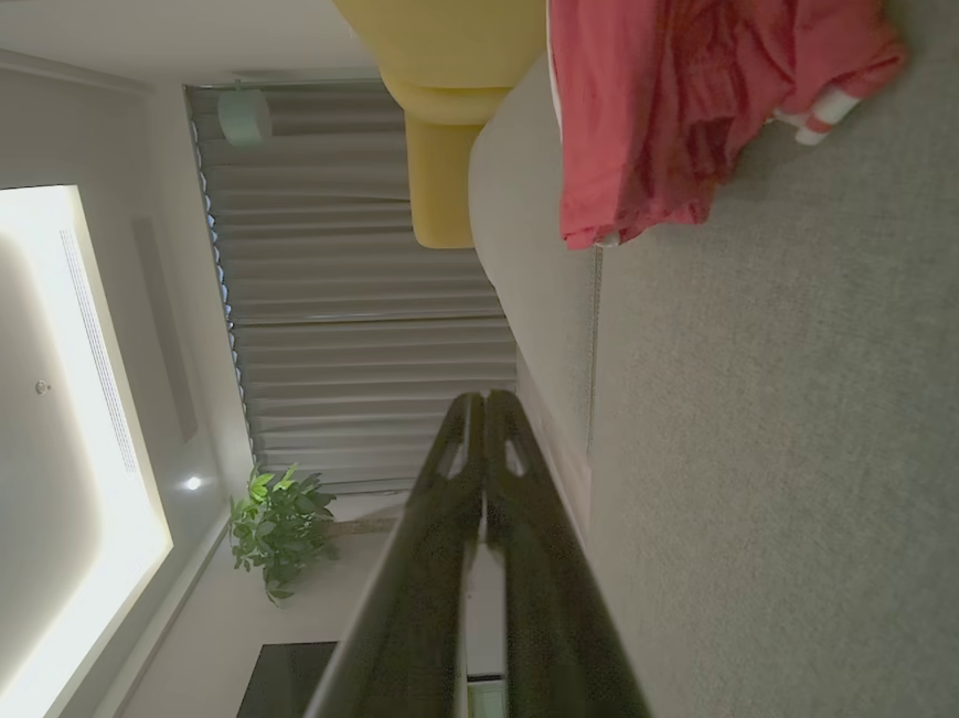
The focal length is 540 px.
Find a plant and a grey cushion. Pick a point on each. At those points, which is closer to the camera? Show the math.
Plant: pixel (280, 517), depth ≈ 341.0 cm
Grey cushion: pixel (545, 275), depth ≈ 70.6 cm
Depths: 70.6 < 341.0
Answer: grey cushion
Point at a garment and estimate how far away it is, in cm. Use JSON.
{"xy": [716, 24], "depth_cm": 15.7}
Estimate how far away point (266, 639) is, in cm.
307.9
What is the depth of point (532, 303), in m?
0.80
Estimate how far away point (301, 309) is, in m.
3.85
